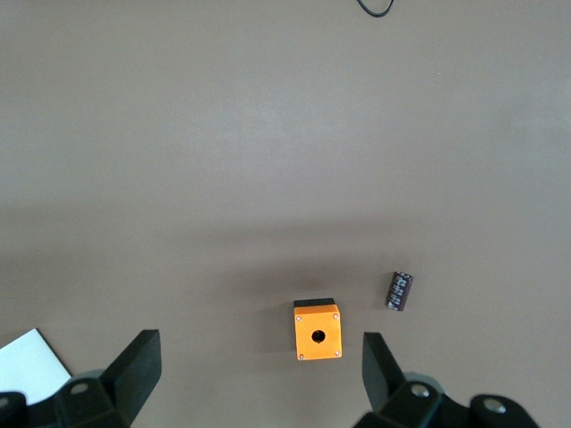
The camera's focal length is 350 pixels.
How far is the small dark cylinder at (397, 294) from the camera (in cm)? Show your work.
True span ≈ 6.4 cm
Endpoints: (393, 309), (404, 273)
Apparent span = √((404 − 393)² + (309 − 273)²) = 38 px
Depth = focal length × true span ÷ apparent span = 350 × 6.4 ÷ 38 = 58.9 cm
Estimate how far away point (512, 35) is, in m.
0.555
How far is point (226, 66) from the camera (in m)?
0.553
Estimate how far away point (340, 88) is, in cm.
56.1
